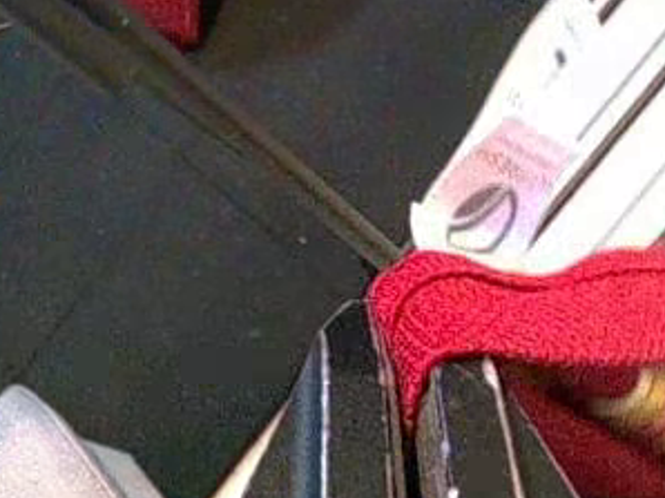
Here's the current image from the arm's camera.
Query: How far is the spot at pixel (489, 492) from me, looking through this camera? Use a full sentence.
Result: Measured from the camera, the spot at pixel (489, 492) is 7.5 cm away.
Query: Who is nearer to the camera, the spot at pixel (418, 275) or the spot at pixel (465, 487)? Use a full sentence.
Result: The spot at pixel (418, 275) and the spot at pixel (465, 487) differ in depth, and the closer of them is the spot at pixel (465, 487).
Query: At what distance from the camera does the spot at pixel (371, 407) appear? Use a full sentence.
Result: The depth of the spot at pixel (371, 407) is 8.3 cm.
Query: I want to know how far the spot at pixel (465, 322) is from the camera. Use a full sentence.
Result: The distance from the camera to the spot at pixel (465, 322) is 9.4 cm.
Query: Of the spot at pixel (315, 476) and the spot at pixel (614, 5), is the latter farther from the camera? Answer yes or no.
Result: yes
